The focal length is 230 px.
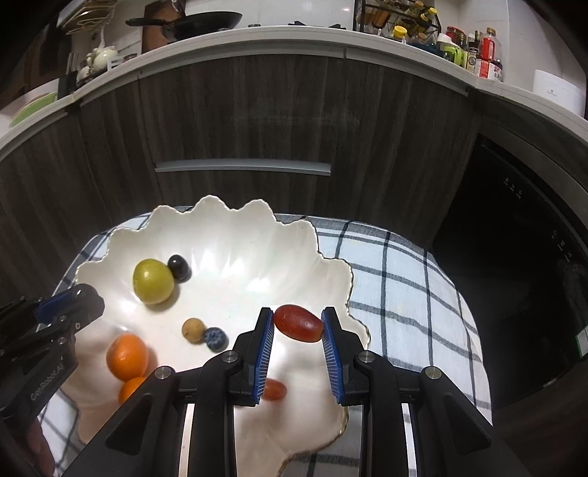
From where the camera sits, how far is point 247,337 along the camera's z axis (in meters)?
0.091

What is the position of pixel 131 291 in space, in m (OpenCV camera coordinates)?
(-0.190, 0.044, 0.205)

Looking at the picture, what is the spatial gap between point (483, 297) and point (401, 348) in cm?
42.9

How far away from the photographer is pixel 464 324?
0.688 ft

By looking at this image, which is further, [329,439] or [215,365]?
[329,439]

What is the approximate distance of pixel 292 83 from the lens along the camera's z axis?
440mm

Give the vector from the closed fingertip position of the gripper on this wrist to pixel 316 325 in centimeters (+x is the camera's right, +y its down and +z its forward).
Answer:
(0.8, -0.1, -2.1)

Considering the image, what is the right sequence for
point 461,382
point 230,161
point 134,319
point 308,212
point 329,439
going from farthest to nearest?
point 308,212, point 230,161, point 134,319, point 461,382, point 329,439

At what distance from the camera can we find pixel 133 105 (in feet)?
1.473

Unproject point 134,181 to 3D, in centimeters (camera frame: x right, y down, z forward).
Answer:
(-60.9, -27.0, 65.4)

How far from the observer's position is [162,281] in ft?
0.634

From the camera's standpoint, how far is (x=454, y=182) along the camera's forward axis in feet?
1.812

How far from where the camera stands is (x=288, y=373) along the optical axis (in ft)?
0.559

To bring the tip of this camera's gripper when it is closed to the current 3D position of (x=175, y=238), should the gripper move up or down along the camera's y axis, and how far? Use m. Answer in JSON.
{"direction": "up", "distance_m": 0.054}

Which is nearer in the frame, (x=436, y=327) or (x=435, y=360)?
(x=435, y=360)

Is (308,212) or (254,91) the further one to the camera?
(308,212)

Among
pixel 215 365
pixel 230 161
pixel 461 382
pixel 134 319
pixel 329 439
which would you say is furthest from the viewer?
pixel 230 161

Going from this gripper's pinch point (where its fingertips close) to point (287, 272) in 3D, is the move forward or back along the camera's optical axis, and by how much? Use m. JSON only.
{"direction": "forward", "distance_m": 0.095}

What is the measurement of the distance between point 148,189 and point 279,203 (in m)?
0.499

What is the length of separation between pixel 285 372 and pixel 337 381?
0.388 feet

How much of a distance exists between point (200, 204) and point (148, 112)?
0.555 m

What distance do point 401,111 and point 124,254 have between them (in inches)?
25.40

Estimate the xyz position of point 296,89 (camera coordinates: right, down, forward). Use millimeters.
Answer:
(-4, -403, 452)

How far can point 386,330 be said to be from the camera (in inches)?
8.26

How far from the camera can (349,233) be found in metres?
0.308

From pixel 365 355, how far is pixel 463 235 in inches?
25.48

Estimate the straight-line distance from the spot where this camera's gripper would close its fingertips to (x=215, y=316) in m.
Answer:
0.120
